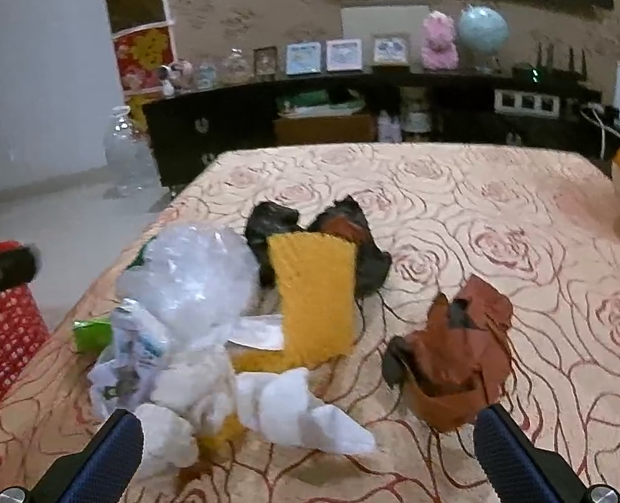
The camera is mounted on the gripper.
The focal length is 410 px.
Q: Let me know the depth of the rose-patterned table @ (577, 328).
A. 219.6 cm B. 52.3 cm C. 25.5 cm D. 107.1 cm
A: C
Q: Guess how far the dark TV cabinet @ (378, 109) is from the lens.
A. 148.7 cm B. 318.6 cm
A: A
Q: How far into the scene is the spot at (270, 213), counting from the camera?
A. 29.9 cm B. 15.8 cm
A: A
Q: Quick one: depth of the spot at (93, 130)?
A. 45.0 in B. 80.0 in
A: B
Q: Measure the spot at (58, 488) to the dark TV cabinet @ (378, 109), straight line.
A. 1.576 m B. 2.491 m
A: A
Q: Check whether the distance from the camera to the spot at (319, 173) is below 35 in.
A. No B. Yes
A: B
